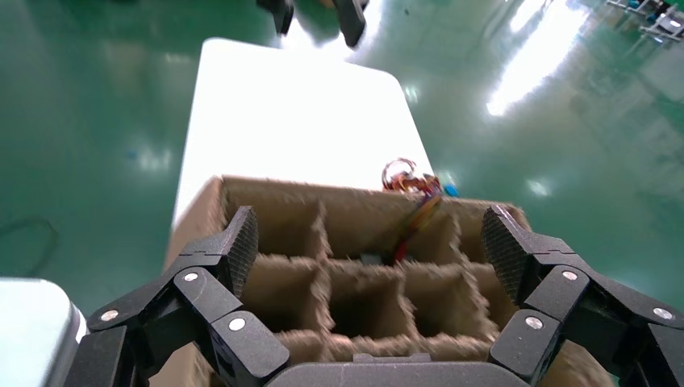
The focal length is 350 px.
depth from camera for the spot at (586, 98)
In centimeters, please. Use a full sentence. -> The spot at (586, 98) lies at roughly 325.5 centimeters from the camera.
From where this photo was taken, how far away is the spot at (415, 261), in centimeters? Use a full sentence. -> The depth of the spot at (415, 261) is 49.9 centimeters.
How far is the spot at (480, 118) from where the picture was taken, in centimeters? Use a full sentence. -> Seen from the camera, the spot at (480, 118) lies at a depth of 252.4 centimeters.
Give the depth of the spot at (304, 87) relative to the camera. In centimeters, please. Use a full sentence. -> The distance between the lens and the spot at (304, 87) is 95.5 centimeters.
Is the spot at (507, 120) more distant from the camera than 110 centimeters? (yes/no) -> yes
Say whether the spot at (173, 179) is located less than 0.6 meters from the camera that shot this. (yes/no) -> no
